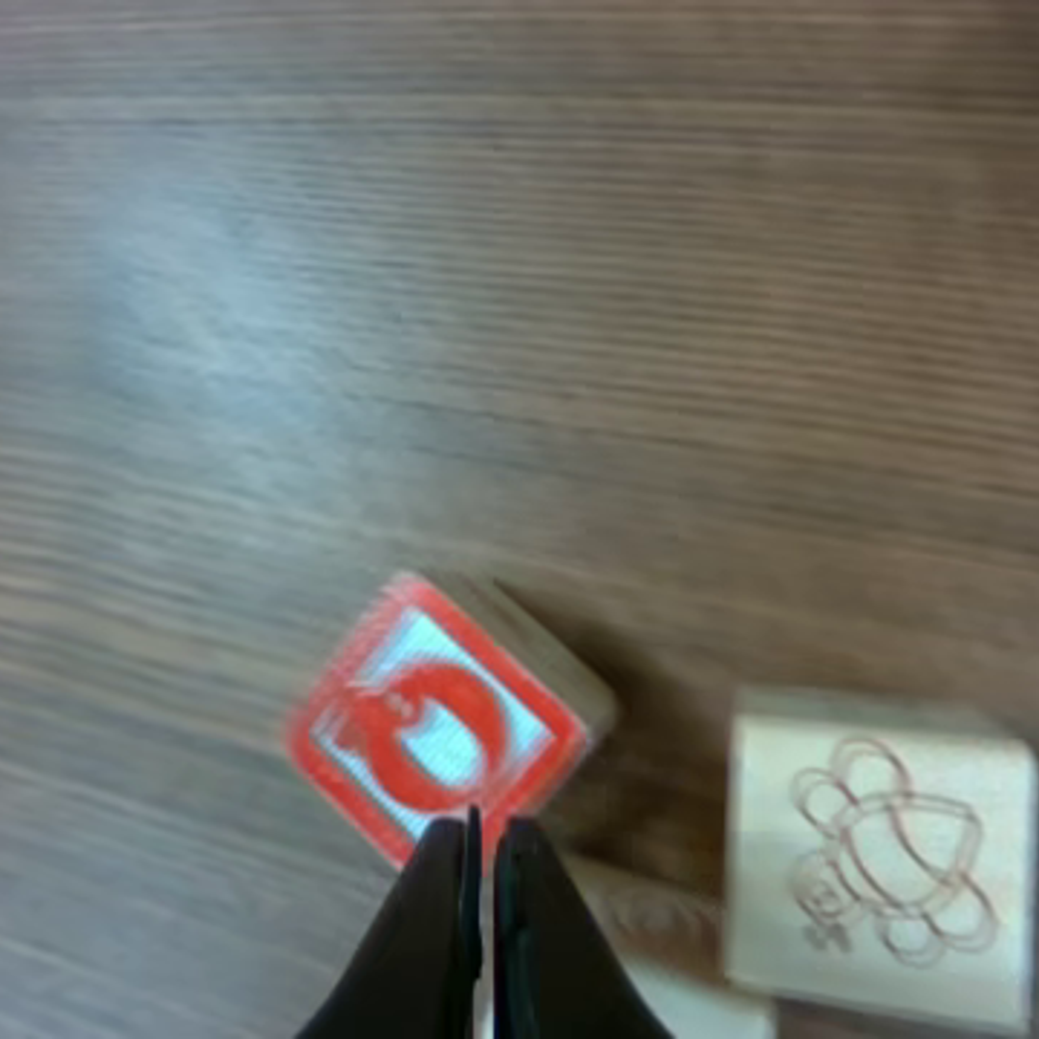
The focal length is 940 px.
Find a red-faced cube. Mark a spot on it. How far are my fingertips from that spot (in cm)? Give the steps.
Where the fingertips would meet: at (482, 860), depth ≈ 9.5 cm
Red-faced cube: at (451, 720), depth ≈ 11.4 cm
Forward = object depth - fingertip depth = 11.4 - 9.5 = 1.9 cm
Right of the fingertips ≈ -0.4 cm
Down from the fingertips ≈ -1.0 cm
Total distance = √(forward² + right² + down²) = √(1.9² + (-0.4)² + (-1.0)²) = 2.2 cm
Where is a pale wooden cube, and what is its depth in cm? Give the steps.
Pixel: (881, 884)
Opposite edges: (730, 851), (1035, 868)
Apparent size = √((1035 - 730)² + (868 - 851)²) = 305 px
Actual size ≈ 3.1 cm
Depth = focal length · actual size / apparent size = 940 · 3.1 / 305 = 9.6 cm
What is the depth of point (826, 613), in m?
0.131
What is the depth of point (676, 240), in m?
0.140
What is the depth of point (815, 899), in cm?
10.1
